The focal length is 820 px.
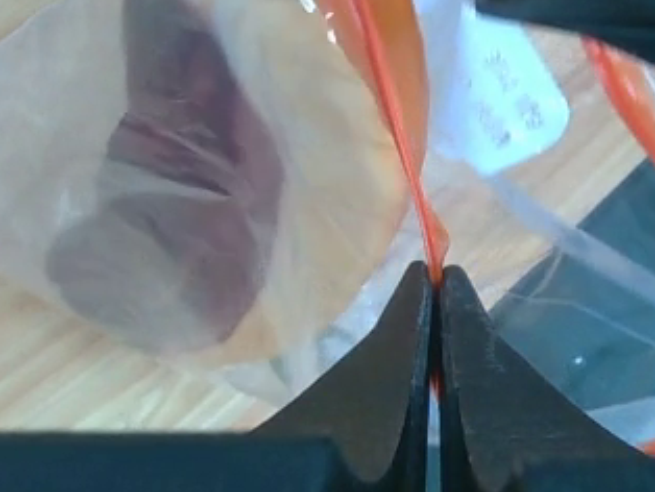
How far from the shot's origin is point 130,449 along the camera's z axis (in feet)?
0.115

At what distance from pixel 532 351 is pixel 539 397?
1.199ft

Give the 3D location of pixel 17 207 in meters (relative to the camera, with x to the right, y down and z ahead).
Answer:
(-0.123, -0.016, 0.346)

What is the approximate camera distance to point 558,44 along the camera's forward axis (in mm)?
446

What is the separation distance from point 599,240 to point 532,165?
0.061m

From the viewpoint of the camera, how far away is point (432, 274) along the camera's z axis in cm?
13.6

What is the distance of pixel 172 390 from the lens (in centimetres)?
37.7

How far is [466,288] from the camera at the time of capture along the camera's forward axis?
12.8 cm

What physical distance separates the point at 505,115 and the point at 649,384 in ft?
1.004

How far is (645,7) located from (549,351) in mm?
305

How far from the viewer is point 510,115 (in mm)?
217

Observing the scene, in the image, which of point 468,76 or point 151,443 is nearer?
point 151,443

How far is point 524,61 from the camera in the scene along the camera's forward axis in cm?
20.9

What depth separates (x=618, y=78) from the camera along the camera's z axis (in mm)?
204

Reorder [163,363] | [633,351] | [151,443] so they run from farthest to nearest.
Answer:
[633,351] > [163,363] > [151,443]

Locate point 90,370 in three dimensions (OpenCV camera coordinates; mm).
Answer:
(-98, 51, 365)

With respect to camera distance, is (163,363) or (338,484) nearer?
(338,484)

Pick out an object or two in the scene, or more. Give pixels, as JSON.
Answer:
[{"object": "red-orange zip strip", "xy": [389, 59]}]
